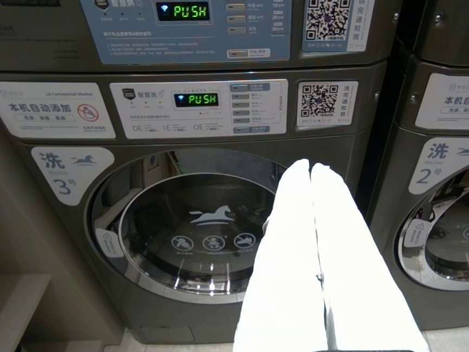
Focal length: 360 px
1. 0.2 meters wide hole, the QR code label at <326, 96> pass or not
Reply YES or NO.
YES.
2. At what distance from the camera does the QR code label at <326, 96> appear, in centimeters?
About 60.3 centimeters.
